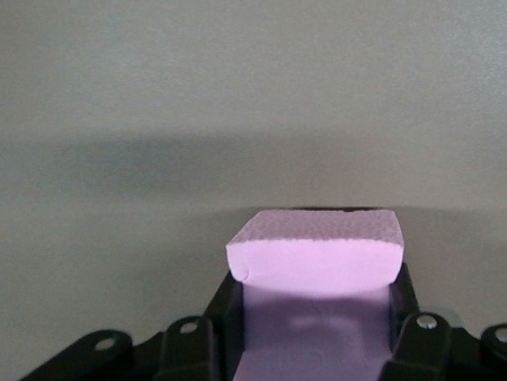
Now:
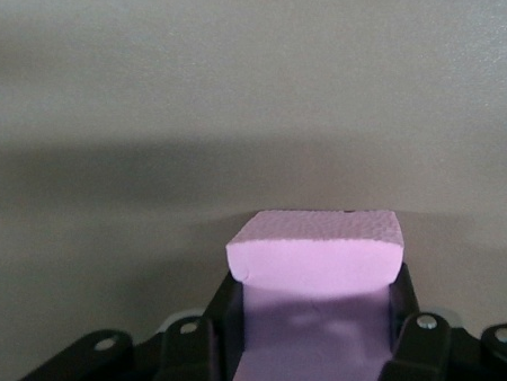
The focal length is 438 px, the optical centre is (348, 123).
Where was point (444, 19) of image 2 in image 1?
[449, 27]
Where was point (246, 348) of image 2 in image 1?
on the gripper
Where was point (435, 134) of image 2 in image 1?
[440, 139]
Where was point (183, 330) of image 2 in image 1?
on the gripper
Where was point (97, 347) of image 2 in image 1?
on the gripper
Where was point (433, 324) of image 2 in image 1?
on the gripper
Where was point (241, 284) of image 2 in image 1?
on the gripper
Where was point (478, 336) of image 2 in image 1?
on the gripper
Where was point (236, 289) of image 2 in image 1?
on the gripper
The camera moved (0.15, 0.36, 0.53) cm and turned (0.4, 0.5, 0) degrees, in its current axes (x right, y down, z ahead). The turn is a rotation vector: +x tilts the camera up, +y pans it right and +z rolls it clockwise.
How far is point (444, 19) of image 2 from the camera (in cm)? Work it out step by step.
Same point in image 1: (449, 27)
Lens distortion: small
With the camera's turn undone = (449, 27) rotated by (-0.4, -0.5, 0) degrees = (445, 30)
Parallax in y = 30 - 19 = 11 px
Pixels from centre = 30 - 123 = -93 px
Depth = (focal length * move down - pixels from centre * move ahead) / parallax = (438 * 0.36 - (-93) * 0.53) / 11 = (157.68 - (-49.29)) / 11 = 206.97 / 11 = 18.8 cm
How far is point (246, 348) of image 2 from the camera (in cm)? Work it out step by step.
Same point in image 1: it moves with the camera, so can't triangulate
Estimated depth ~ 13.5 cm
